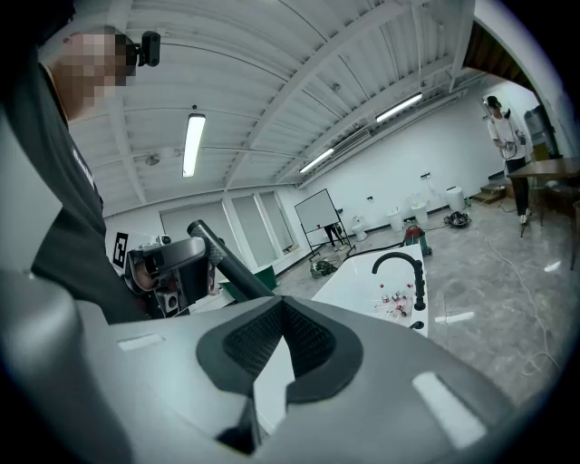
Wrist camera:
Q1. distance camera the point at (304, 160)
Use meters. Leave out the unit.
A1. 3.73

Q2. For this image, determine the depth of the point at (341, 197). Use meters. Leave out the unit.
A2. 4.66

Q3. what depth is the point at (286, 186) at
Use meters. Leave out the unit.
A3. 5.21

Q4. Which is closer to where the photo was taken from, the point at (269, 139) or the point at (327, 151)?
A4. point at (269, 139)

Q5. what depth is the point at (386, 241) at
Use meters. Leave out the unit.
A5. 2.94

